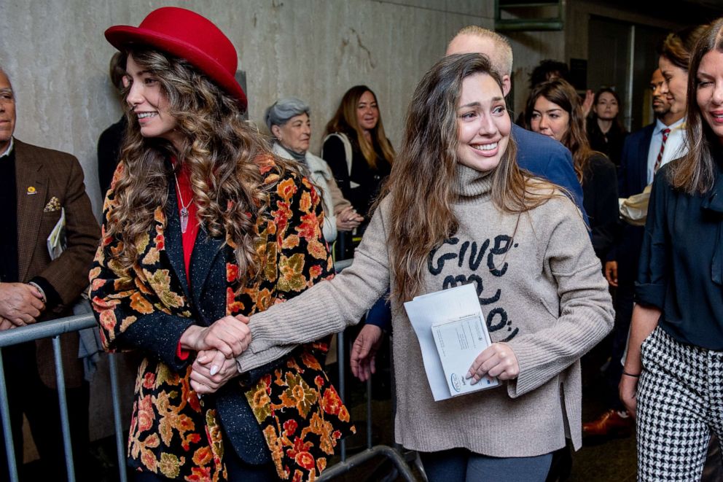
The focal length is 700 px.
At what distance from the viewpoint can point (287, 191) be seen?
2006mm

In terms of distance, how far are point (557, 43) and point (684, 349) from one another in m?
7.67

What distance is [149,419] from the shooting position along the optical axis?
195cm

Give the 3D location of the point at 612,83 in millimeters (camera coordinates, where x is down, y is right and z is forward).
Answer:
(-2408, 3840, 10719)

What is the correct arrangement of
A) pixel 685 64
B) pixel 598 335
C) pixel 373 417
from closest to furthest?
1. pixel 598 335
2. pixel 685 64
3. pixel 373 417

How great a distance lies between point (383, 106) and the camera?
629 centimetres

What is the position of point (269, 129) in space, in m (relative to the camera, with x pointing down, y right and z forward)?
(-0.80, -0.67, 5.06)

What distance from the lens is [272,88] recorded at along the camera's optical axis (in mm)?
5227

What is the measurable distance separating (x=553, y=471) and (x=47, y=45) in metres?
3.45

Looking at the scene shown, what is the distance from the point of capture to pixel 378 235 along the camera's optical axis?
2.12 meters

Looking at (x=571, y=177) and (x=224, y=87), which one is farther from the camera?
(x=571, y=177)

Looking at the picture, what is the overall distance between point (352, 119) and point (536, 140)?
10.2ft

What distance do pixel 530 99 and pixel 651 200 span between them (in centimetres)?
197

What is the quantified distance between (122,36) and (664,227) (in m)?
1.66

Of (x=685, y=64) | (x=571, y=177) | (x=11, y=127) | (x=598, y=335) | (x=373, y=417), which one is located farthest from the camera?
(x=373, y=417)

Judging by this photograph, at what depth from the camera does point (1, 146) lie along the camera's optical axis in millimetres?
3059

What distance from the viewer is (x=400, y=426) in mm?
2102

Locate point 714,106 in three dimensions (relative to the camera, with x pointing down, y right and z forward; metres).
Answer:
(-0.37, 0.97, 1.93)

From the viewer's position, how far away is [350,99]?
217 inches

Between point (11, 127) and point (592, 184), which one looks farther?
point (592, 184)

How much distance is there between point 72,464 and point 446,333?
1.46m

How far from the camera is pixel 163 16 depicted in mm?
1950

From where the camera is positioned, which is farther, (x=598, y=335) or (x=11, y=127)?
(x=11, y=127)
